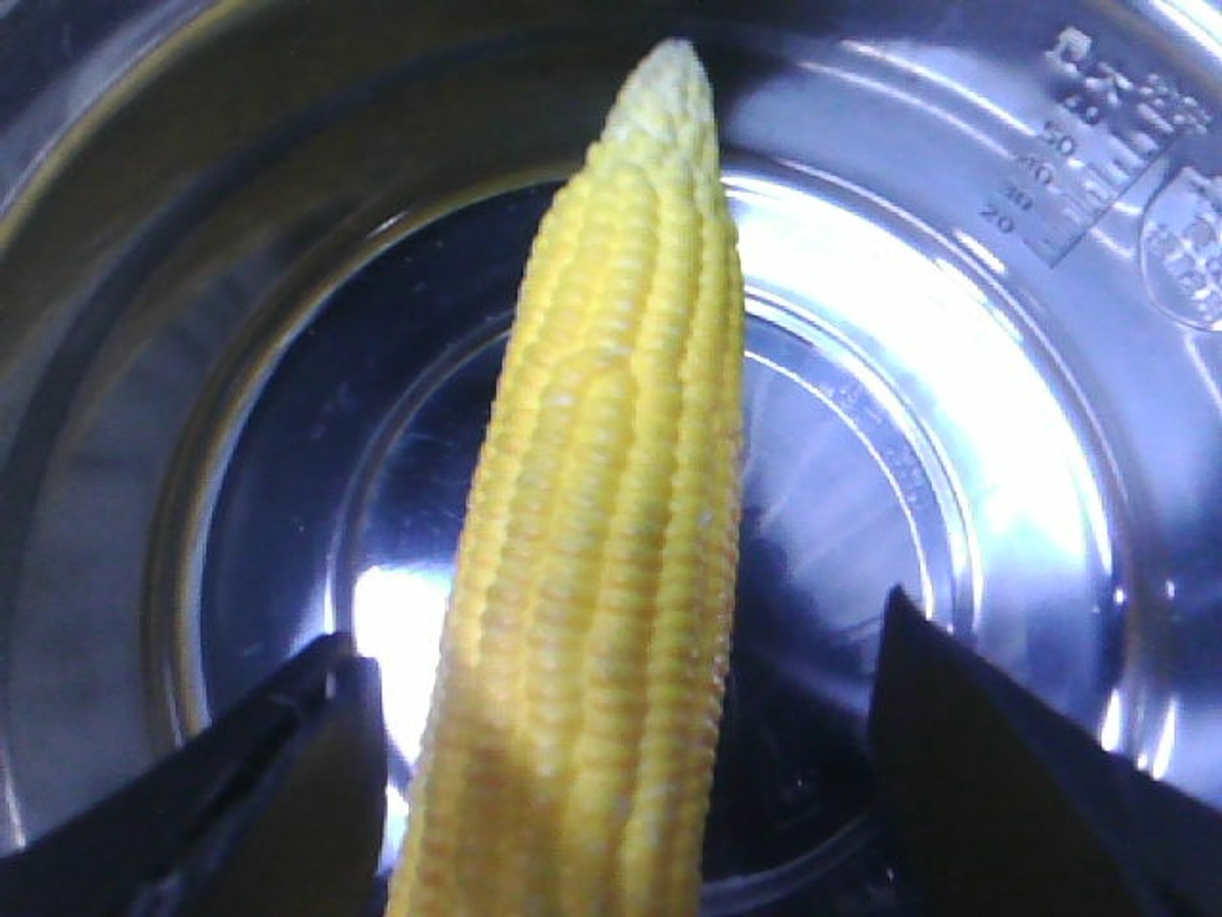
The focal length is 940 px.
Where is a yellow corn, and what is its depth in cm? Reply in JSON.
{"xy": [611, 518], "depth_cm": 12.6}
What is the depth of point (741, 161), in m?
0.19
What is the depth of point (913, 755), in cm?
10.2
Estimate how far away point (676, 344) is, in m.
0.14
